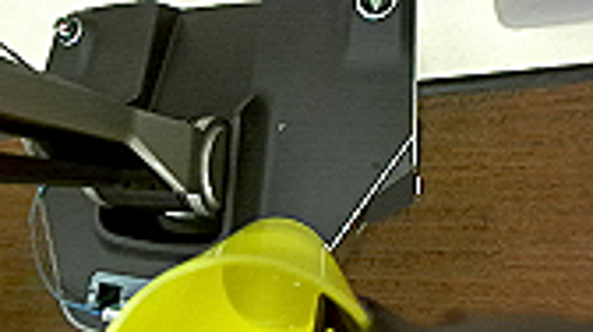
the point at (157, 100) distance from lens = 21.2 inches
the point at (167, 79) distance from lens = 21.7 inches
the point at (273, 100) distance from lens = 17.6 inches
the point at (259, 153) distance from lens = 16.7 inches
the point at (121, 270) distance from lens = 18.0 inches
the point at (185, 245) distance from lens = 16.0 inches
